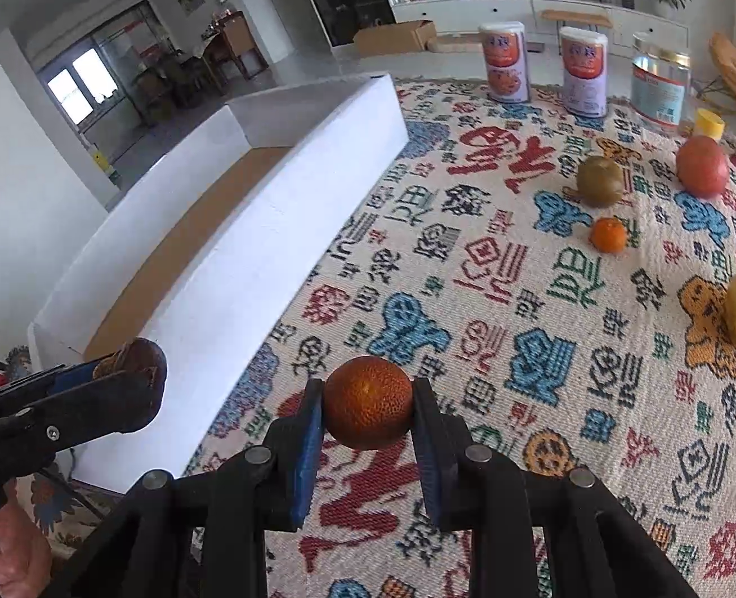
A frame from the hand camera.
**What is the distance between the camera and the tablecloth at pixel (557, 307)?**
8.9 inches

**Can you tell how far the russet orange fruit at pixel (366, 402) is from the camera?**
4.1 inches

**the depth at the spot at (329, 28)?**
102.0 inches

**Estimate depth: the spot at (485, 150).**
14.0 inches

